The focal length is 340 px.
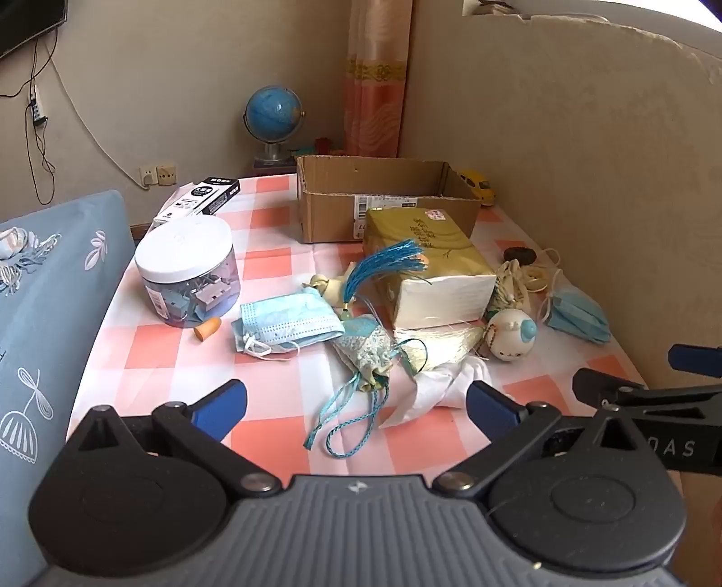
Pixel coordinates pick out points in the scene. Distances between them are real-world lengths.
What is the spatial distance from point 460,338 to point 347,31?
4.326 feet

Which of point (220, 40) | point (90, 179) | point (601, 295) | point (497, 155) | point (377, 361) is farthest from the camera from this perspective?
point (90, 179)

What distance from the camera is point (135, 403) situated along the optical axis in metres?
0.233

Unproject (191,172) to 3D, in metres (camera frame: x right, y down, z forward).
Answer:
(-0.719, -0.569, 1.259)

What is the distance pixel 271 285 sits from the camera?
358mm

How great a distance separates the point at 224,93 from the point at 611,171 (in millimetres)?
1324

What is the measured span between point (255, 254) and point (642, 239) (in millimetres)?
473

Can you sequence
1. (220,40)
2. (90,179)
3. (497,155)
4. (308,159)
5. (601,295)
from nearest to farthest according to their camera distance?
(601,295), (308,159), (497,155), (220,40), (90,179)

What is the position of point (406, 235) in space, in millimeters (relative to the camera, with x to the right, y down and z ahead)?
(48, -68, 328)

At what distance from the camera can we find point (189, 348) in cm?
28.5

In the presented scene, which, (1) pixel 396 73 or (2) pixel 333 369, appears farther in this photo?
(1) pixel 396 73

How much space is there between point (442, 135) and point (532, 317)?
1.888 feet

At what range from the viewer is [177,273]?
0.261 m

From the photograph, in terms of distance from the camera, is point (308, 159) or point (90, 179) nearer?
point (308, 159)

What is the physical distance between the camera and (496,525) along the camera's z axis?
47 millimetres

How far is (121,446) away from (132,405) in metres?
0.223

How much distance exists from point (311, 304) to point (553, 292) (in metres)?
0.264

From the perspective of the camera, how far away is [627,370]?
0.945 feet

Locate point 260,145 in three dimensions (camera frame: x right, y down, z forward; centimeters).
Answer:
(-40.6, -66.5, 126.4)

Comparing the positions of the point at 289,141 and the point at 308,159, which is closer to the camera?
the point at 308,159

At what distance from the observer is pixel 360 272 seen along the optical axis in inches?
12.06

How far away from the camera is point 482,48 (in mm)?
494

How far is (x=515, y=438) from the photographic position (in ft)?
0.239
